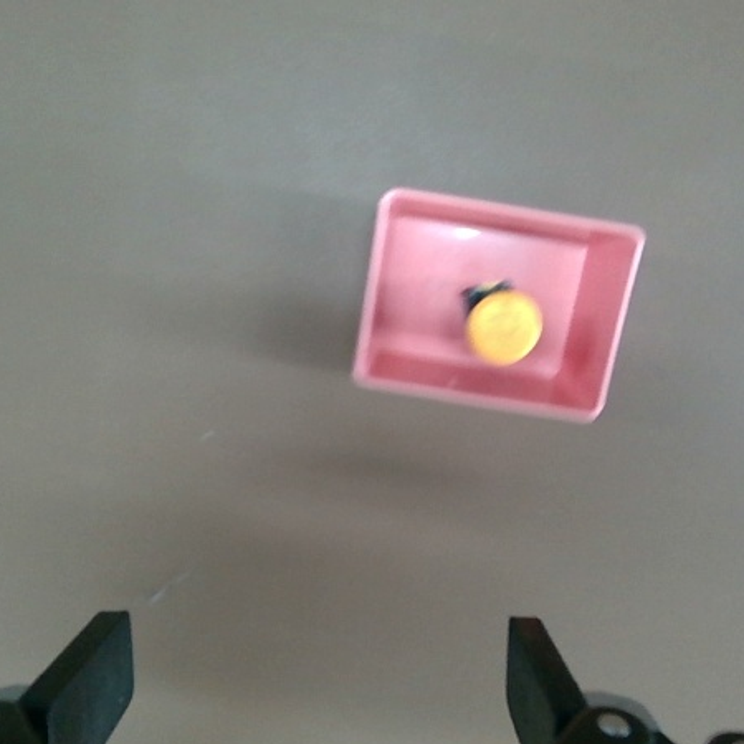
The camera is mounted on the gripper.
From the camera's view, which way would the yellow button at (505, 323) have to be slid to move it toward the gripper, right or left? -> left
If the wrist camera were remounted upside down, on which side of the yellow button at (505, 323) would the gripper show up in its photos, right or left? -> right
